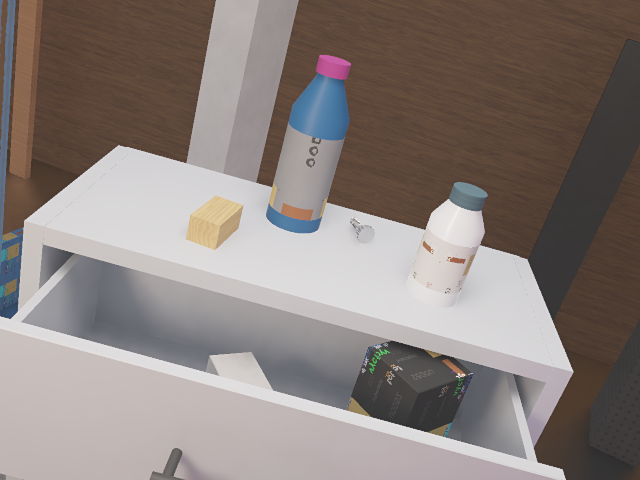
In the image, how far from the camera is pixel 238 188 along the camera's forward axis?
721 millimetres

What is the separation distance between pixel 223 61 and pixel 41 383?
5.305ft

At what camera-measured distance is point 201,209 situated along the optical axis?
23.50 inches

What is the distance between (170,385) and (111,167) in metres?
0.30

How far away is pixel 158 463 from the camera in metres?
0.50

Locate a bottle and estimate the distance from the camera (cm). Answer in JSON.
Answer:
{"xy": [311, 150], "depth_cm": 62.3}

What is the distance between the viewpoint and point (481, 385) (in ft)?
2.21

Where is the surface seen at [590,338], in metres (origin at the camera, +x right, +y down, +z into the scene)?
(1.388, 0.505, 3.460)

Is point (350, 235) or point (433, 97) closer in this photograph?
point (350, 235)

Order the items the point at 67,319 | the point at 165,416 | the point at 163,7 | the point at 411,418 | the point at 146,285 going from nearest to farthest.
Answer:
1. the point at 165,416
2. the point at 411,418
3. the point at 67,319
4. the point at 146,285
5. the point at 163,7

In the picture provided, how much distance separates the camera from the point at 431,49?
312.3 cm

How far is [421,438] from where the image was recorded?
0.47 m

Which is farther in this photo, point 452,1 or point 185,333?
point 452,1

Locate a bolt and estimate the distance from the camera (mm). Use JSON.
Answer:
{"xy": [363, 232], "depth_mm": 671}

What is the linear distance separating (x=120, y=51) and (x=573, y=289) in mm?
2621

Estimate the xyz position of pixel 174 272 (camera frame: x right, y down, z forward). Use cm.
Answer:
(-12.0, 2.7, 55.8)

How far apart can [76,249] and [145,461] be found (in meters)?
0.18

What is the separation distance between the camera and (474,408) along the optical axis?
677mm

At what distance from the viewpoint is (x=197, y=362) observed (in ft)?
2.27
